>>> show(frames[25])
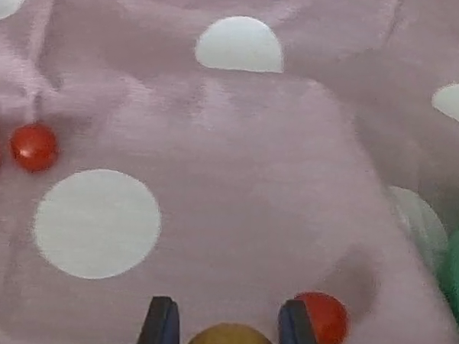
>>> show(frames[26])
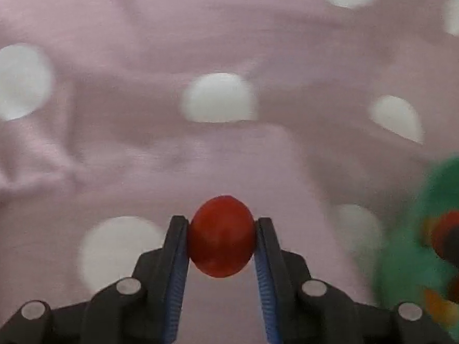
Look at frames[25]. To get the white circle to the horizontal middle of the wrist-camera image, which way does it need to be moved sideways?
Right.
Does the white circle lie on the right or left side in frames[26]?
Left.
